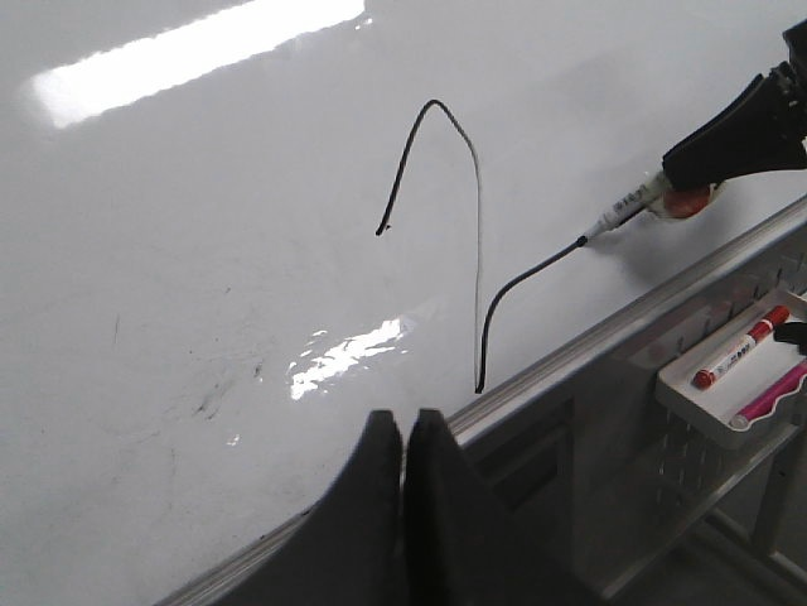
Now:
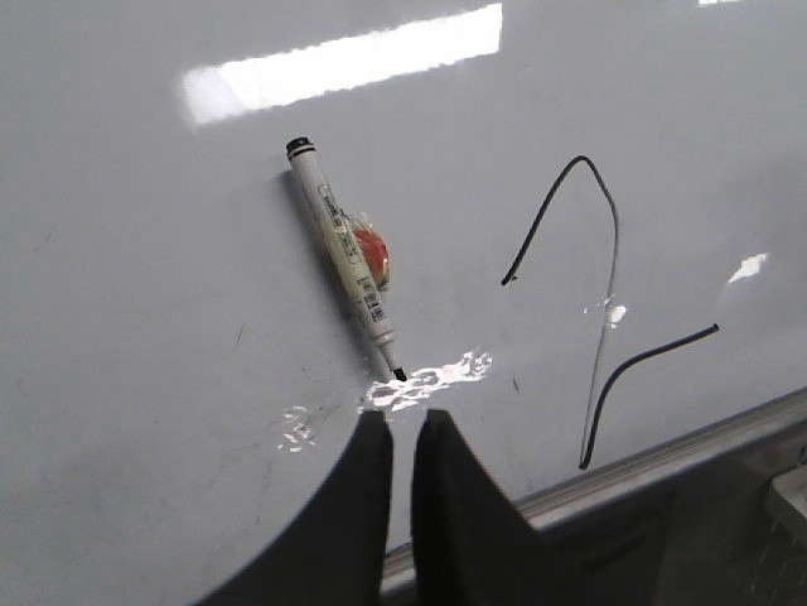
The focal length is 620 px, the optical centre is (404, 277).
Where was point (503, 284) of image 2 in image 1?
[378, 235]
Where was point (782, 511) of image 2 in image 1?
[670, 399]
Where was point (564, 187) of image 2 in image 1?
[421, 133]
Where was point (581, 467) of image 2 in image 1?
[478, 391]
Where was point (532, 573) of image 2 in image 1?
on the gripper
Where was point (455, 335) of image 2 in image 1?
[340, 291]
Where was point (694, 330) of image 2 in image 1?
[560, 248]
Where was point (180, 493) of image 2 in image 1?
[84, 496]
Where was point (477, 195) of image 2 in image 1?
[338, 153]
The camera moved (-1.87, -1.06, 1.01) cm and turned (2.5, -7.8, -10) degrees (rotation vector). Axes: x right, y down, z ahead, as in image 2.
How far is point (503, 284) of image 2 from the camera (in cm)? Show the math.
Match in image 1: (378, 235)
Lens distortion: small
Corrected for the turn = (378, 235) rotated by (-2.5, 7.8, 10) degrees = (468, 265)
Shift in x = 468 - 503 = -35 px
Pixels from centre = 468 - 404 = 64 px
Depth = (focal length * move right - pixels from centre * move ahead) / shift = (620 * (-1.87) - 64 * 1.01) / (-35) = (-1159.4 - 64.64) / (-35) = -1224.04 / (-35) = 35.0 cm
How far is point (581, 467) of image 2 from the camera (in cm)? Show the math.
Match in image 1: (478, 391)
Lens distortion: small
Corrected for the turn = (478, 391) rotated by (-2.5, 7.8, 10) degrees = (542, 441)
Shift in x = 542 - 581 = -39 px
Pixels from centre = 542 - 404 = 138 px
Depth = (focal length * move right - pixels from centre * move ahead) / shift = (620 * (-1.87) - 138 * 1.01) / (-39) = (-1159.4 - 139.38) / (-39) = -1298.78 / (-39) = 33.3 cm
